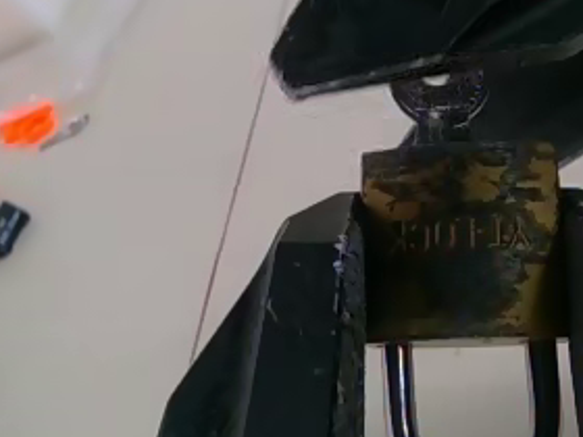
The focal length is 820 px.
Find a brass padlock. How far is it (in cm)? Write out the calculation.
Position in the image: (463, 213)
Edge pixels: (460, 145), (466, 339)
Apparent size = sqrt((466 - 460)^2 + (339 - 145)^2) = 194 px
Real size ≈ 2.2 cm
Depth = focal length * real size / apparent size = 820 * 2.2 / 194 = 9.3 cm
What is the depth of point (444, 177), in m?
0.094
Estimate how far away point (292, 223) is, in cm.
8.5
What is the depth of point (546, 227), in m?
0.093
